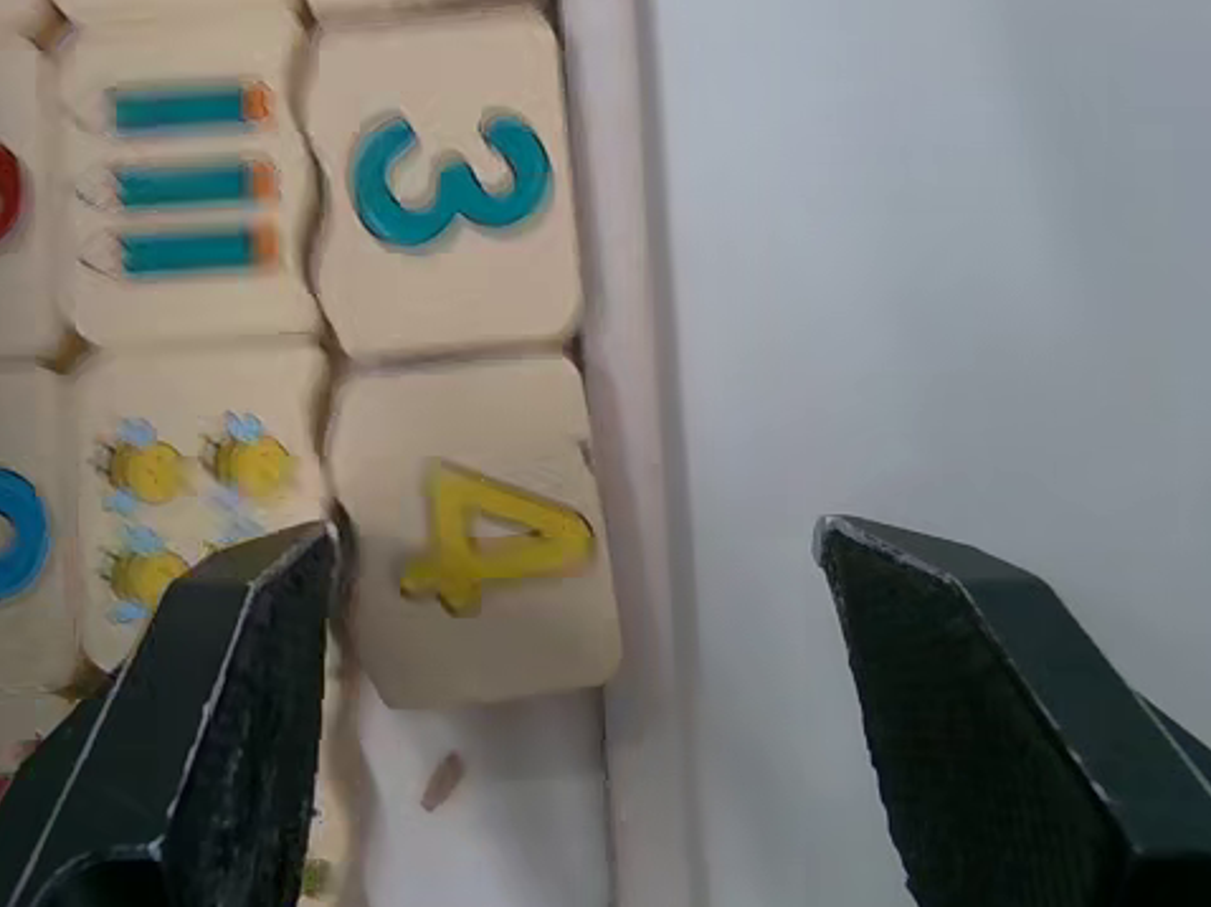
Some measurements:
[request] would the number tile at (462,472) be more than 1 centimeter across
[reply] Yep
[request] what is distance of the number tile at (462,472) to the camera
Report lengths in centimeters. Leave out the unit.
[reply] 10.9
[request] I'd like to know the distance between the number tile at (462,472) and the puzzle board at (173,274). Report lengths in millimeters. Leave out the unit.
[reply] 39
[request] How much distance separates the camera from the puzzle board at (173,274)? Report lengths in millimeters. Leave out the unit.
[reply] 109
